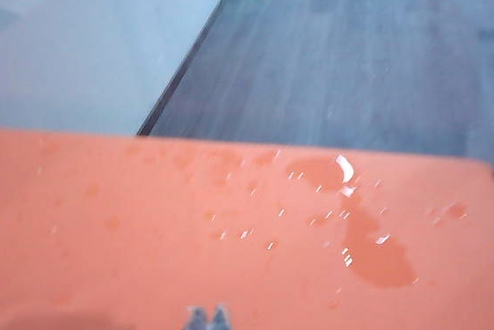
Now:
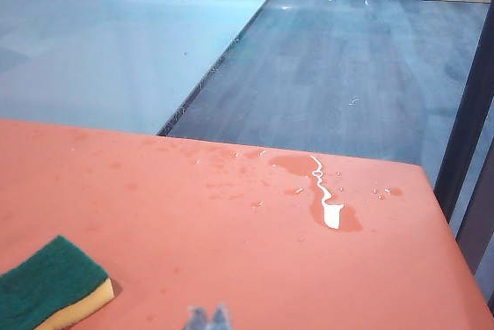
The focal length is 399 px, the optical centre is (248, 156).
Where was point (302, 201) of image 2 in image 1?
[332, 235]
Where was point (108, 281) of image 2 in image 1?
out of view
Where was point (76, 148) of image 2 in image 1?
[45, 166]
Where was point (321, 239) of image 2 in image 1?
[361, 302]
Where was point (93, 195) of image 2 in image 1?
[63, 241]
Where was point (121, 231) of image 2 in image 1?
[97, 300]
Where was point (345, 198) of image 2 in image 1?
[388, 227]
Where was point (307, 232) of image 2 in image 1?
[341, 290]
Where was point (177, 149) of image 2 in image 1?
[168, 158]
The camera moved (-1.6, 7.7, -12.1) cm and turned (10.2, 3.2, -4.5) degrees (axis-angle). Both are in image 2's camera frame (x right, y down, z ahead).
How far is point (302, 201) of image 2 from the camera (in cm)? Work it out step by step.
In image 1: (332, 235)
Lens distortion: small
Corrected for the turn = (332, 235) rotated by (-10.2, -3.2, 4.5) degrees = (303, 317)
Disparity in y = 317 - 201 = 116 px
Pixels from centre = 317 - 156 = 161 px
Depth = (focal length * move down - pixels from centre * move ahead) / disparity = (399 * 7.7 - 161 * (-12.1)) / 116 = (3072.3 - (-1948.1)) / 116 = 5020.4 / 116 = 43.3 cm
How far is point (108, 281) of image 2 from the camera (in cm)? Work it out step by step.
In image 1: out of view, so can't triangulate
Estimated depth: about 31.8 cm
